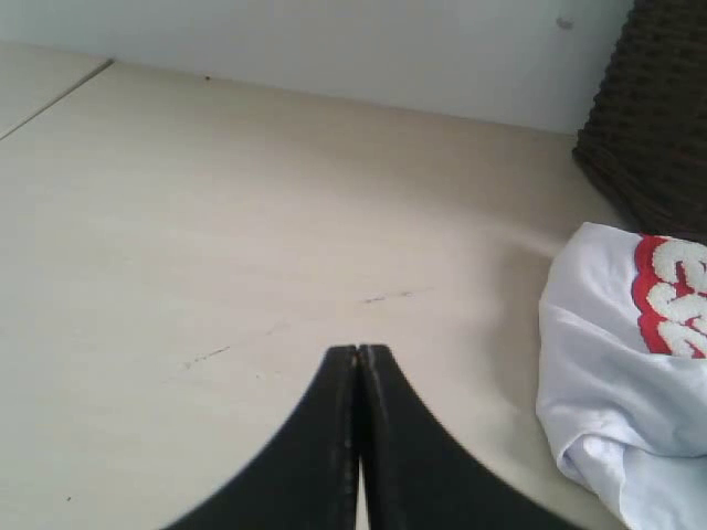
Given the T-shirt at pixel 619,375 and the spot at 618,176, return the one farther from the camera.
(1) the T-shirt at pixel 619,375
(2) the spot at 618,176
(2) the spot at 618,176
Can you estimate how far the T-shirt at pixel 619,375 is from the spot at 261,195?
(1) 462 millimeters
(2) 310 millimeters
(2) 310 millimeters
What distance is the spot at 261,195 from the camera at?
(1) 299 millimeters
(2) 481 millimeters
(2) 481 millimeters
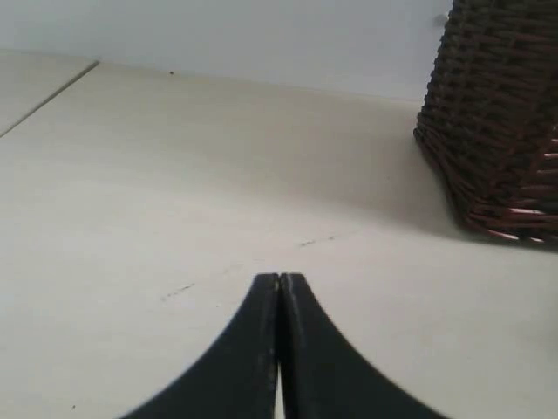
Given the spot at 69,367 and the spot at 52,228, return the one farther from the camera.
(1) the spot at 69,367
(2) the spot at 52,228
(2) the spot at 52,228
Can you estimate how far the basket at pixel 497,113 is from the spot at 129,388?
(1) 1714 millimeters
(2) 359 millimeters
(3) 785 millimeters
(4) 3743 millimeters
(2) 359 millimeters
What distance is the basket at pixel 497,113 from the camera at?
(1) 380 millimeters
(2) 240 millimeters
(1) 380 millimeters
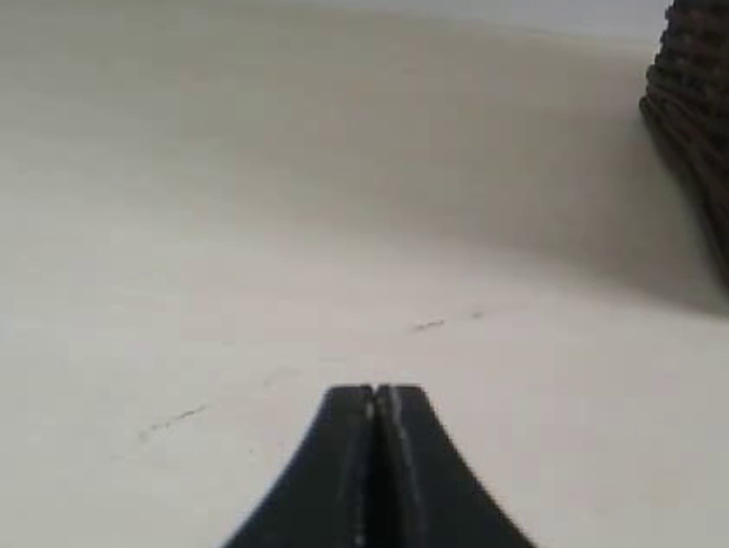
Given the spot at 348,33 and the spot at 260,306, return the one farther from the camera.
(1) the spot at 348,33
(2) the spot at 260,306
(1) the spot at 348,33
Can you estimate how far the spot at 393,330 is from the spot at 260,306?
(1) 60 millimeters
(2) 90 millimeters
(1) 60 millimeters
What distance is the spot at 224,488 from the camera at?
(1) 540 millimeters
(2) 305 millimeters
(2) 305 millimeters
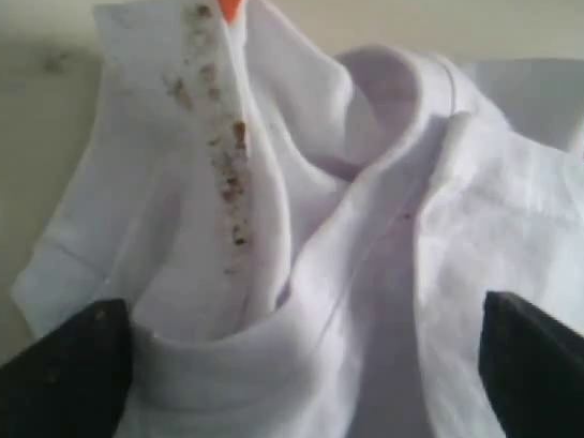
Can you estimate how far the collar at pixel 386,101 is from the spot at 226,172?
(1) 100 millimeters
(2) 188 millimeters
(3) 354 millimeters
(4) 54 millimeters
(4) 54 millimeters
What distance is the collar at pixel 386,101 from the camera at?
(1) 579 millimeters
(2) 293 millimeters
(3) 148 millimeters
(3) 148 millimeters
